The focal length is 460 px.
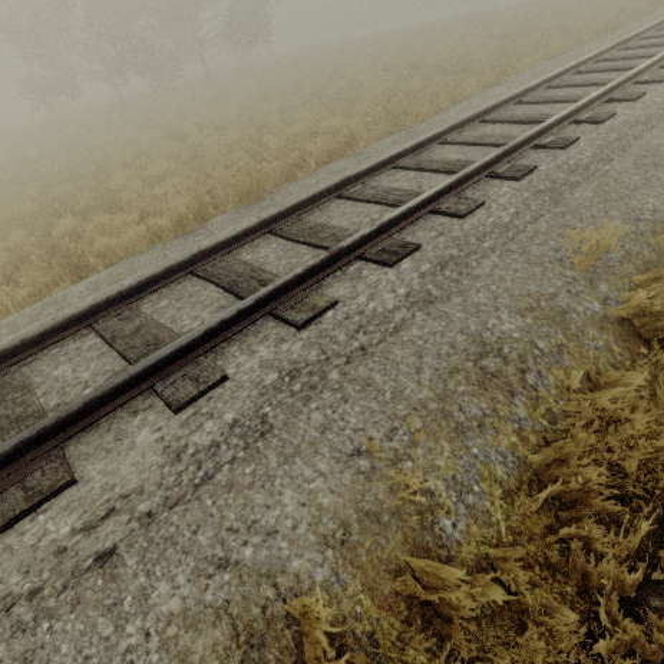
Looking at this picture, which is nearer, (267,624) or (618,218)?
(267,624)

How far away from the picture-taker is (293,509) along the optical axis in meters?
2.78

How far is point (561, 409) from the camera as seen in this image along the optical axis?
3428mm

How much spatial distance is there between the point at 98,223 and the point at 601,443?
895 cm

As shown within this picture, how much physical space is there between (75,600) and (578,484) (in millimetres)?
2834

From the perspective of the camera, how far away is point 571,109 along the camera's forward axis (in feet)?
23.3

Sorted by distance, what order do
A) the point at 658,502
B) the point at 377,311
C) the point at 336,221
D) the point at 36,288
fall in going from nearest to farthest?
the point at 658,502, the point at 377,311, the point at 336,221, the point at 36,288

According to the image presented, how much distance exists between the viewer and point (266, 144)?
39.6 ft

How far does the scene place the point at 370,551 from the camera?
2.64m

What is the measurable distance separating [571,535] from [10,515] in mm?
3323

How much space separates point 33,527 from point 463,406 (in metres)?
2.83

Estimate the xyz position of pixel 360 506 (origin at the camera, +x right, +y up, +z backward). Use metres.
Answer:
(0.15, -1.00, -2.77)

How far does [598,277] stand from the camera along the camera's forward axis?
4.22 m

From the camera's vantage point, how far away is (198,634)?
233cm

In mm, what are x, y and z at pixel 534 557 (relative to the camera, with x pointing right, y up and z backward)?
(1134, -1265, -2816)

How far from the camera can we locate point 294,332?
3955mm

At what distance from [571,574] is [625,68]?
10548 millimetres

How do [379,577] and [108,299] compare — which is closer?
[379,577]

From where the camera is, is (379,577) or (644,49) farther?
(644,49)

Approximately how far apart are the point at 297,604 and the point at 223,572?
51 centimetres

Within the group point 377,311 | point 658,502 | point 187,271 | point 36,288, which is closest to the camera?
point 658,502

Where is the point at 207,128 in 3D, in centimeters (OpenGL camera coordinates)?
(-449, 731, -1561)

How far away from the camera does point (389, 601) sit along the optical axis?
8.31 ft
